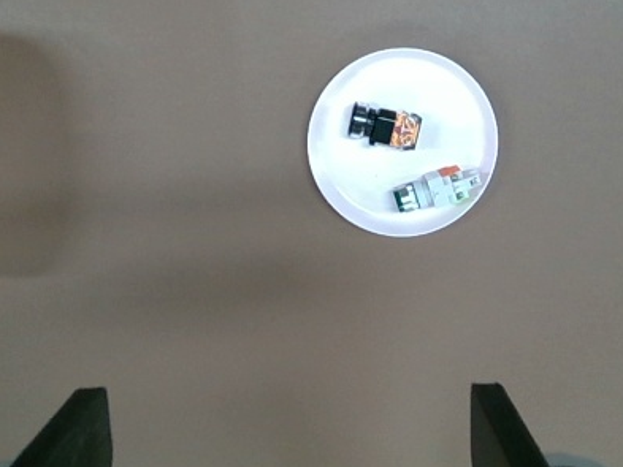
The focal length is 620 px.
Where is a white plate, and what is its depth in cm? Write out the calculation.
Pixel: (355, 174)
Opposite edges: (308, 142), (496, 142)
Size in the image = 496 − 308 = 188 px
Actual size ≈ 18.5 cm
Depth = focal length × actual size / size in the image = 620 × 18.5 / 188 = 61.0 cm
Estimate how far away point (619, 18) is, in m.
0.586
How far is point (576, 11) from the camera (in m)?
0.587
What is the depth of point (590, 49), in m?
0.592
